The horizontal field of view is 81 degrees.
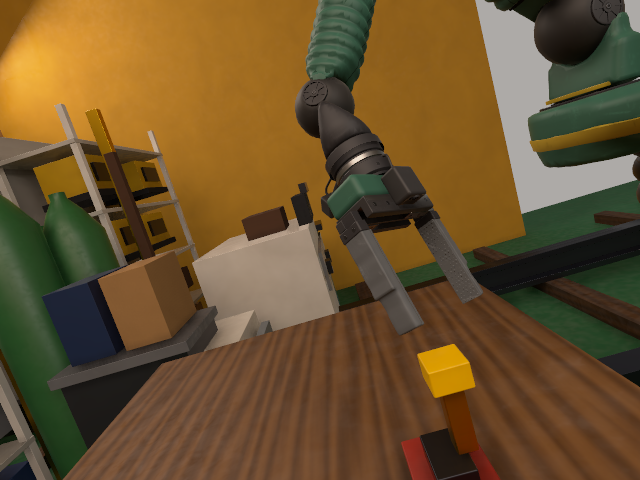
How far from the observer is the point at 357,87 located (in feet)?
11.960

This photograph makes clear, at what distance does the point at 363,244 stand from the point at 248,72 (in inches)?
147.09

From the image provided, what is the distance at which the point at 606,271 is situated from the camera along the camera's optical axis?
2.565 meters

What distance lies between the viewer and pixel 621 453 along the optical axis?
0.418m

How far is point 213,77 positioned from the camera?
3.625 m

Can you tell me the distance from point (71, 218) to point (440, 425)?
1.695 metres

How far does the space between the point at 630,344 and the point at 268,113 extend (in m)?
3.261

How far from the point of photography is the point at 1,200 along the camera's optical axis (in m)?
1.462

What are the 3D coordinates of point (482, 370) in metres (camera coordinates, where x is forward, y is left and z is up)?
(0.636, -0.277, -0.223)

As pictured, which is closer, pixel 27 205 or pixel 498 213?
pixel 27 205

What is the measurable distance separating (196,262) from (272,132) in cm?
212.6

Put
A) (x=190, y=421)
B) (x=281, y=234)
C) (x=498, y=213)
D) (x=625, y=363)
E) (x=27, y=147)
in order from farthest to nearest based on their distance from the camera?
(x=498, y=213) → (x=27, y=147) → (x=281, y=234) → (x=625, y=363) → (x=190, y=421)

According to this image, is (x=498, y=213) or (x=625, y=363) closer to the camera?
(x=625, y=363)

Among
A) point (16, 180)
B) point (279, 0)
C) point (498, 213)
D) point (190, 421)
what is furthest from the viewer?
point (498, 213)

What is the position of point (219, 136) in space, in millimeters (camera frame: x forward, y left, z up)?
(3713, 1001, 1031)

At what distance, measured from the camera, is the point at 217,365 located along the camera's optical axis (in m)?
0.991

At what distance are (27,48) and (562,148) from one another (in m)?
4.701

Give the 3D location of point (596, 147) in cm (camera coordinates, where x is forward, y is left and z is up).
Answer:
(51.0, -37.8, 12.7)

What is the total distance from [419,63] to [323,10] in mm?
3616

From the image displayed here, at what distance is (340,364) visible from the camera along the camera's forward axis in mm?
800

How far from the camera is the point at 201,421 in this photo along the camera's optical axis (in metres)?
0.744

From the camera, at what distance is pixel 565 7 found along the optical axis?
20.14 inches

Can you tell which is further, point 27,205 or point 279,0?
point 279,0
